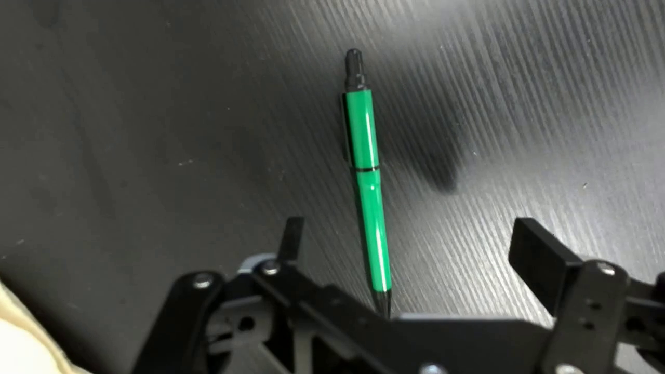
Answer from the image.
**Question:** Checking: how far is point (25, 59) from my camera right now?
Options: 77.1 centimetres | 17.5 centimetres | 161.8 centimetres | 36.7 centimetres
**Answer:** 17.5 centimetres

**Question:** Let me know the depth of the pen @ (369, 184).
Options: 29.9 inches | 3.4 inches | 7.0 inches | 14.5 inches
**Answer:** 7.0 inches

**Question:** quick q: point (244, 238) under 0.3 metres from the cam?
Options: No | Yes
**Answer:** Yes

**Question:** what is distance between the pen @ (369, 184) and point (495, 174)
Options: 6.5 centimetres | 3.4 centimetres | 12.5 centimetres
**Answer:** 6.5 centimetres

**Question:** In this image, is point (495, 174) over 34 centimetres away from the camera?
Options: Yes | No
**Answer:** No

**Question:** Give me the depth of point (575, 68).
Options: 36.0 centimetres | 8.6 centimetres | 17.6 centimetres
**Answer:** 17.6 centimetres

